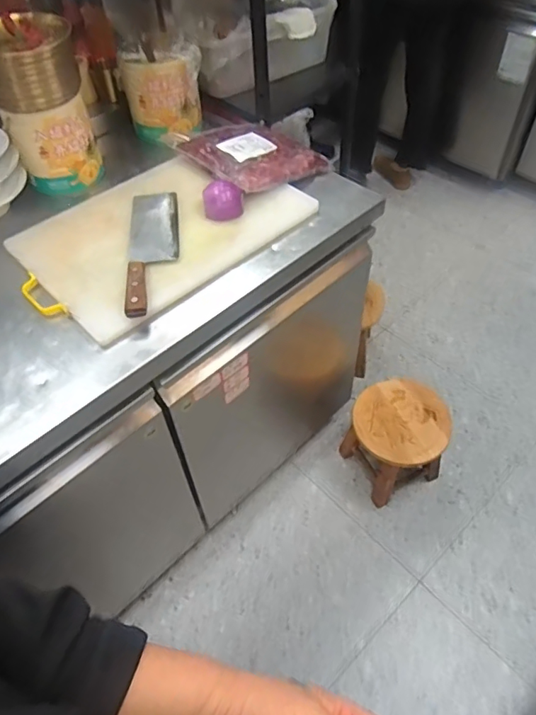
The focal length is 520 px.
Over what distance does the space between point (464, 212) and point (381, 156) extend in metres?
0.445

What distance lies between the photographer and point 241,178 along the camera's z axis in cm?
97.4

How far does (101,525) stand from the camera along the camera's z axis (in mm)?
910

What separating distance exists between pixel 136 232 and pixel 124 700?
732mm

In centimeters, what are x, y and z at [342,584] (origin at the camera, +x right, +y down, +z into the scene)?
(18.7, 57.0, 132.2)

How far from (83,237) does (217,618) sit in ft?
3.102

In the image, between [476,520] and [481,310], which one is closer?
[476,520]

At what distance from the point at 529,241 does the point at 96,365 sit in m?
2.005

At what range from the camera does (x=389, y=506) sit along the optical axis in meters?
1.448

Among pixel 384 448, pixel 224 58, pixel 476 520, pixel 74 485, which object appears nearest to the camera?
pixel 74 485

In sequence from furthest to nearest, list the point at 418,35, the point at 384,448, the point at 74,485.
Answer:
the point at 418,35 > the point at 384,448 > the point at 74,485

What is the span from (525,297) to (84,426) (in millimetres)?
1761

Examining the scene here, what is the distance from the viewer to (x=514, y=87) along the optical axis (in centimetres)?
199.2

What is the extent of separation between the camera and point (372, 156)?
2314mm

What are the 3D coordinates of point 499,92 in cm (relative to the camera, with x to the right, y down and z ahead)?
(93.9, -107.5, 209.1)

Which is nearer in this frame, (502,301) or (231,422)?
(231,422)

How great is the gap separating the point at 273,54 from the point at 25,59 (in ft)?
1.815

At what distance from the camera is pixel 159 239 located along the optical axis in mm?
897

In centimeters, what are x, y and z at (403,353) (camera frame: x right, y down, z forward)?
(47.1, -1.4, 180.3)

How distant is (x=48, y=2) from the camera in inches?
45.17

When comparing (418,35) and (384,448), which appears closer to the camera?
(384,448)

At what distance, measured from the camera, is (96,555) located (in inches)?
37.22

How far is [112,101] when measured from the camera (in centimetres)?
119.4
